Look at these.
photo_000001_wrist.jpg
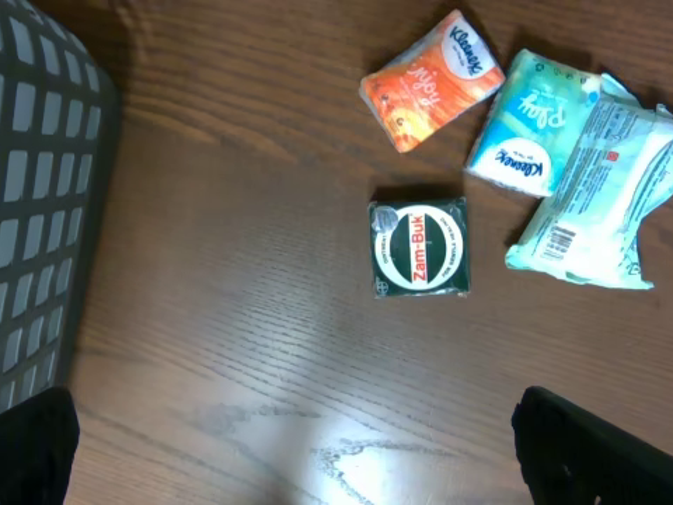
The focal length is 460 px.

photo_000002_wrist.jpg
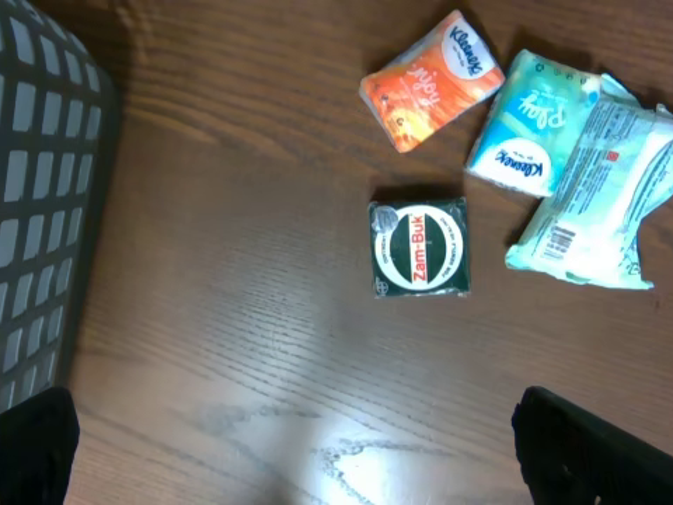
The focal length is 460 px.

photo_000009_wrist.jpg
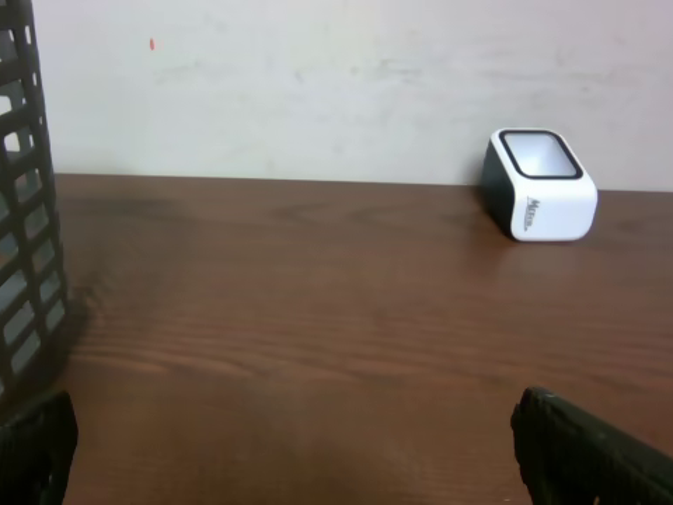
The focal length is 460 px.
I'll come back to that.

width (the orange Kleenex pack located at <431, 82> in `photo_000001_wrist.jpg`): 2in
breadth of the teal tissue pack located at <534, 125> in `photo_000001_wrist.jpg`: 2in
